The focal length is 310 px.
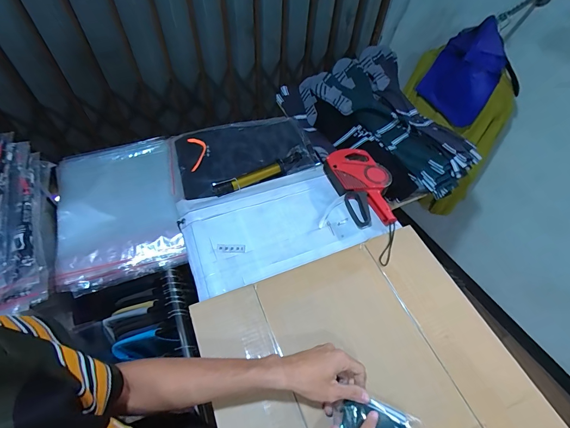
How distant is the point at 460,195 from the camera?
1449 mm

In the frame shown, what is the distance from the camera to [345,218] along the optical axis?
725 mm

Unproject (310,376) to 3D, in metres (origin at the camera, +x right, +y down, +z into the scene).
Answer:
(0.038, 0.241, 0.458)

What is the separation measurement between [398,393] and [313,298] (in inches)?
8.25

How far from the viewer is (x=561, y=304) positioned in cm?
140.5

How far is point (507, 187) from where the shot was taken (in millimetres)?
1461

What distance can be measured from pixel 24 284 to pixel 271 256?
1.405ft

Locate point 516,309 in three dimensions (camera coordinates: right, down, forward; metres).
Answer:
(1.140, 0.470, 1.522)

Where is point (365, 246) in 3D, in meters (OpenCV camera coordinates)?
(0.174, 0.070, 0.670)

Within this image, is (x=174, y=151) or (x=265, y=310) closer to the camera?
(x=265, y=310)

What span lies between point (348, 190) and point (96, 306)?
0.760 meters

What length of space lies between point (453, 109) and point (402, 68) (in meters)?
0.476

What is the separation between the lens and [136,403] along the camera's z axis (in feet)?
1.391

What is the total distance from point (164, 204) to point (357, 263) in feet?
1.701

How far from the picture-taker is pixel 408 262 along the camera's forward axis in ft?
2.108

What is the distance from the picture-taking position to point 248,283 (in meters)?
0.619

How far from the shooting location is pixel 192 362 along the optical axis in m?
0.461

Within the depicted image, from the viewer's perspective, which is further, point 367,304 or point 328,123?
point 328,123

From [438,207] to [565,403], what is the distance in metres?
0.974

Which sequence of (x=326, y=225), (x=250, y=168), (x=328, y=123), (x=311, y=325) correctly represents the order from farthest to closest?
(x=328, y=123) > (x=250, y=168) > (x=326, y=225) > (x=311, y=325)

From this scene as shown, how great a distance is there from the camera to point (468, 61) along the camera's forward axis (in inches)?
43.72

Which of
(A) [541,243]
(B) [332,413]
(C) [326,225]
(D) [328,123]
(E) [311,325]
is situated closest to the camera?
(B) [332,413]

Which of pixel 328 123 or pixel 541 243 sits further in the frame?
pixel 541 243
